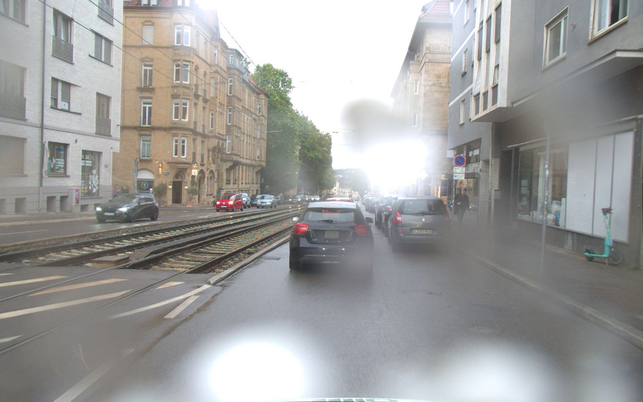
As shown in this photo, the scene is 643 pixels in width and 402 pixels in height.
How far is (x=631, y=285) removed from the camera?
9381mm

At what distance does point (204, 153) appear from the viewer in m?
59.6

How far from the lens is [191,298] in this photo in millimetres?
8034

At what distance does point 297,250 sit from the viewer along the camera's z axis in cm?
1053

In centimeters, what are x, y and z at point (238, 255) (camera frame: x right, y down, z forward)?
(-241, 150, 1470)

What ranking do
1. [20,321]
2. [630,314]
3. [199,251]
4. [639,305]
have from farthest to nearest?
1. [199,251]
2. [639,305]
3. [630,314]
4. [20,321]

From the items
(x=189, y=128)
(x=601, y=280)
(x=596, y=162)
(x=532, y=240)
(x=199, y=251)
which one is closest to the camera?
(x=601, y=280)

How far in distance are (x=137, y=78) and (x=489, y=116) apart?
41.0m

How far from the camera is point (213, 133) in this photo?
199ft

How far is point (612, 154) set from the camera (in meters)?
12.8

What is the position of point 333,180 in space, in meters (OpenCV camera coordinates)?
(0.12, -0.32, 10.71)

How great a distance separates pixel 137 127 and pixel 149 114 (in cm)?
174

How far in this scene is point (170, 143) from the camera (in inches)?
2078

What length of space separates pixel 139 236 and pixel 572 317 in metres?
15.5

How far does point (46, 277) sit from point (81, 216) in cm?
2198

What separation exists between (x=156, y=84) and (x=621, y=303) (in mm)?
51211

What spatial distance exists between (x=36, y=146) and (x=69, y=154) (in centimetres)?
333

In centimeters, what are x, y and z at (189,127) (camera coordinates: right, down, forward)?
(-1346, -659, 5285)

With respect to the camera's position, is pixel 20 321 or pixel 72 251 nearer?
pixel 20 321

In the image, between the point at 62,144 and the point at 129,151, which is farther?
the point at 129,151

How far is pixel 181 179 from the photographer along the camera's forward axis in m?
54.3

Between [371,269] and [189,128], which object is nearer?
[371,269]

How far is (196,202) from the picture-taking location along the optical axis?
187 feet
